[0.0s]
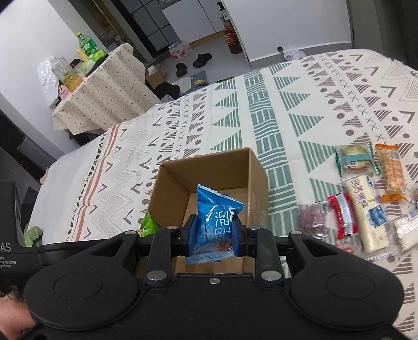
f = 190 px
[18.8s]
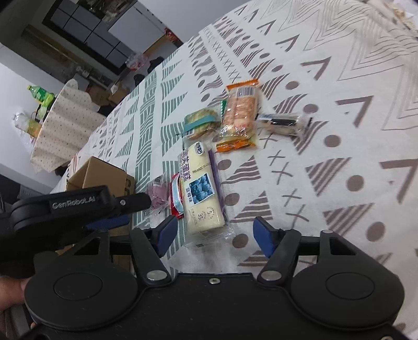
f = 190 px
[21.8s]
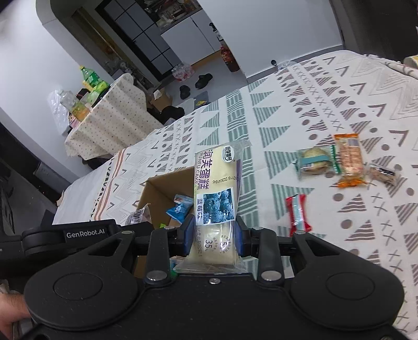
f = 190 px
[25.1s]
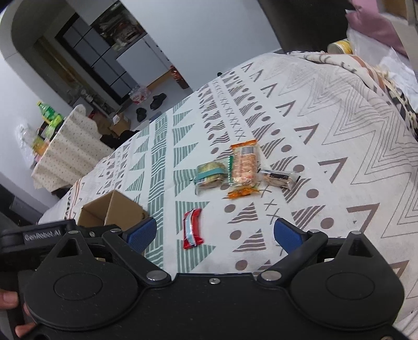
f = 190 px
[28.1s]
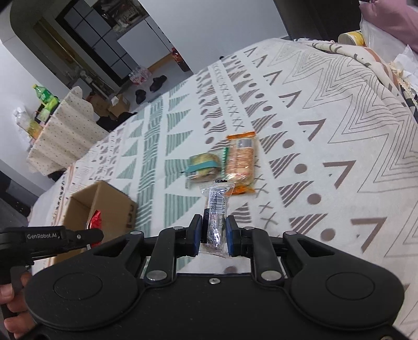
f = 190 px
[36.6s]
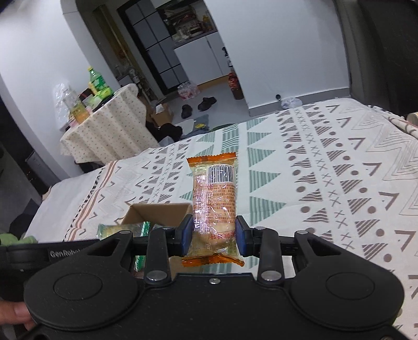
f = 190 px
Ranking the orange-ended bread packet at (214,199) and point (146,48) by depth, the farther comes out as point (146,48).
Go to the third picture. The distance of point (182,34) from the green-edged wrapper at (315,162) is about 261.5 cm.
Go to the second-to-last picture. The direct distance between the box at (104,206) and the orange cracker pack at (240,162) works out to 23.7 cm.
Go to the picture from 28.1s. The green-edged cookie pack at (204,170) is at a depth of 30.7 cm.
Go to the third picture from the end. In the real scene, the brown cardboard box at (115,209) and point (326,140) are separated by 37.3 cm, point to point.
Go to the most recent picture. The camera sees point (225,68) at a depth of 239.6 cm.
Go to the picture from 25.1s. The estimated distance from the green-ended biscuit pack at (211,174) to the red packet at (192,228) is 9.7 cm.
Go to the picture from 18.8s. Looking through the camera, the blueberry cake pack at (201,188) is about 20.8 cm away.
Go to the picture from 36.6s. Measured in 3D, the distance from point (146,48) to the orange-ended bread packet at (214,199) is 348.1 cm.
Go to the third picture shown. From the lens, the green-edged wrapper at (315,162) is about 29.5 cm away.
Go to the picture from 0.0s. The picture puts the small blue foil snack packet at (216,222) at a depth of 12.7 cm.
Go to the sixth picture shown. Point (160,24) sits 236.1 cm from the camera.
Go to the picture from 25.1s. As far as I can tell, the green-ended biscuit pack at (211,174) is 33.8 cm from the camera.
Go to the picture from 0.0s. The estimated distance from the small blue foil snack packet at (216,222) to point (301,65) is 53.5 cm.
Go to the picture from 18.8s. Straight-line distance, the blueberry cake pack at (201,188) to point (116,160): 33.3 cm.
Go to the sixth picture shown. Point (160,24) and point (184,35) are 64.8 cm apart.
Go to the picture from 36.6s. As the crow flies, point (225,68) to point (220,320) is 277.1 cm.
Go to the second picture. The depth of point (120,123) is 54.1 cm.
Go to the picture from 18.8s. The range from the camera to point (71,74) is 213.3 cm.
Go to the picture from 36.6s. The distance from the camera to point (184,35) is 221.6 cm.
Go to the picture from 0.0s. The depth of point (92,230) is 46.4 cm.
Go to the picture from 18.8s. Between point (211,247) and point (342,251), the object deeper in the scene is point (211,247).
